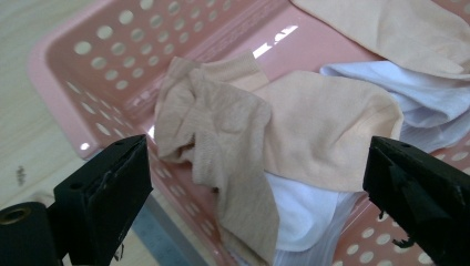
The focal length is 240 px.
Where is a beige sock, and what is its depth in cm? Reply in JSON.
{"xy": [331, 111], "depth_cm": 16.9}
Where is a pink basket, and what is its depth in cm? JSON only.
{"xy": [100, 60], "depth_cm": 14.9}
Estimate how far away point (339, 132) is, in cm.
16.6
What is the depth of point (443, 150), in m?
0.171
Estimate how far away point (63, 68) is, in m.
0.130
